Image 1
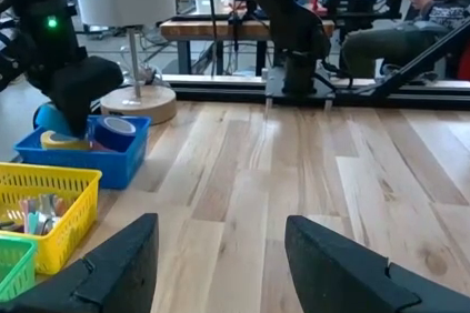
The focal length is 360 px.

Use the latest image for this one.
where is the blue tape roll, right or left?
left
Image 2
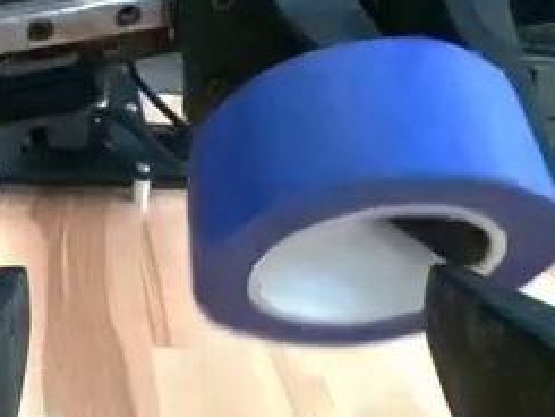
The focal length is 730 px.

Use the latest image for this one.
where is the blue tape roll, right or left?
right
